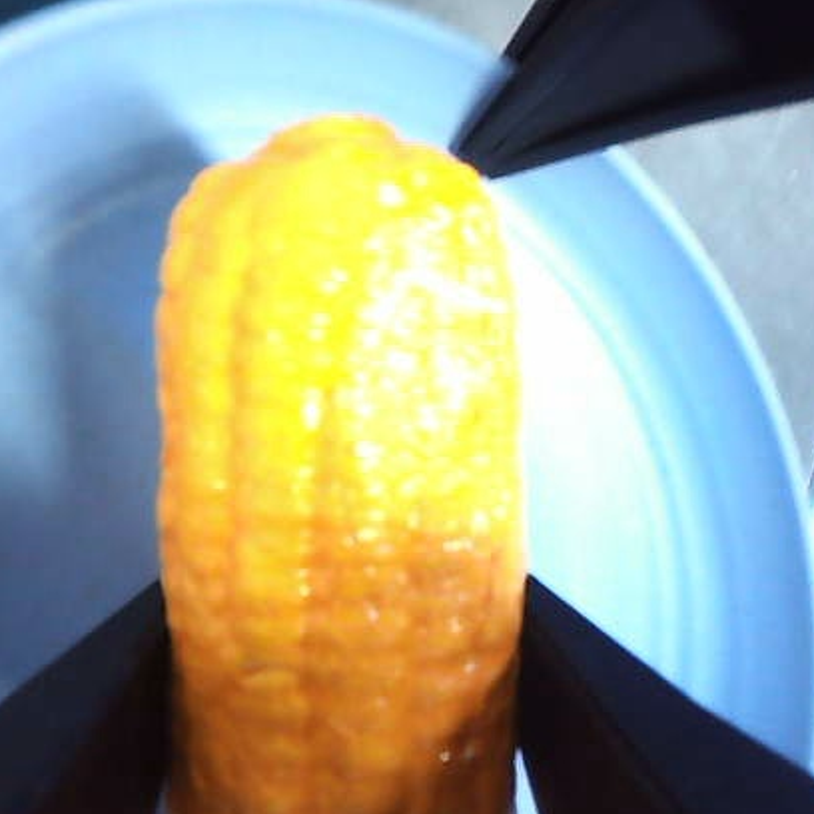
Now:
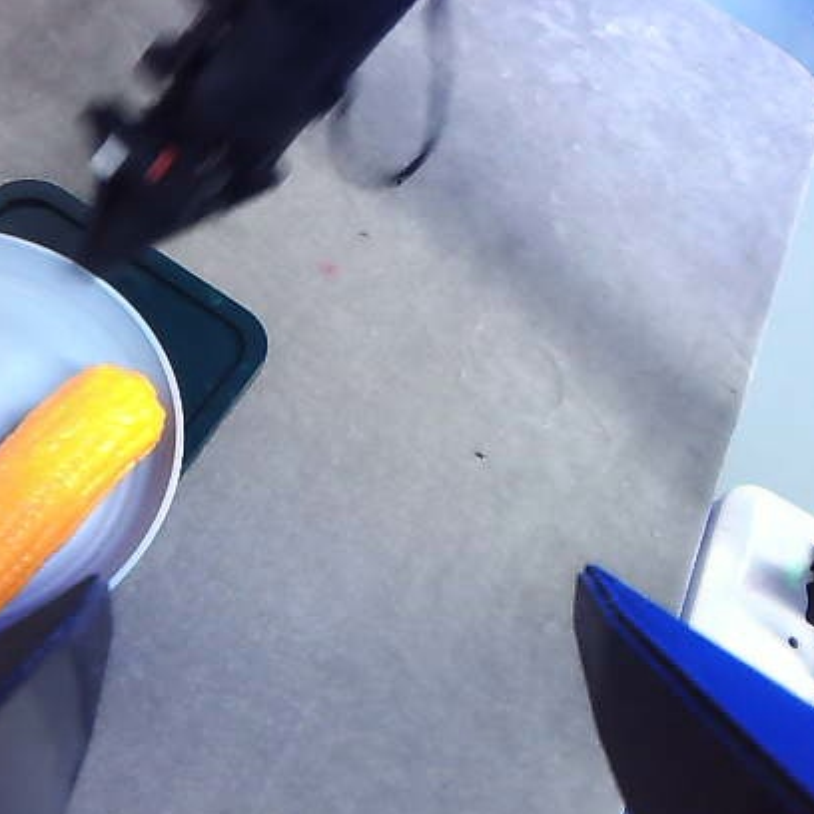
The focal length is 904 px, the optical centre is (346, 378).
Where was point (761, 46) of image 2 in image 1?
out of view
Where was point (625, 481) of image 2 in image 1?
[784, 171]
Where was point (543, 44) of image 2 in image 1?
out of view
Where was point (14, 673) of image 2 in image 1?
on the gripper
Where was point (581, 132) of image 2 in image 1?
out of view
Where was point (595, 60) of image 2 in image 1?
out of view
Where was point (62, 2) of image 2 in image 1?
out of view
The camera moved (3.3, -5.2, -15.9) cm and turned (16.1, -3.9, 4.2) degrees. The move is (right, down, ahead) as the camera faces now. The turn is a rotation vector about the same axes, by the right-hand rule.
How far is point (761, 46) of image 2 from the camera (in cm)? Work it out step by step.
Match in image 1: out of view, so can't triangulate
Estimated depth ≈ 78.1 cm
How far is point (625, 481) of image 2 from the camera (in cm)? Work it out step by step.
Match in image 1: (784, 171)
Lens distortion: small
Without the rotation = (784, 171) rotated by (-16.1, 3.9, -4.2) degrees = (841, 392)
Disparity in x = 841 − 625 = 216 px
Pixels from centre = 841 − 346 = 495 px
Depth = (focal length × move right − pixels from centre × move ahead) ÷ disparity = (904 × 3.3 − 495 × (-15.9)) ÷ 216 = (2983.2 − (-7870.5)) ÷ 216 = 10853.7 ÷ 216 = 50.2 cm
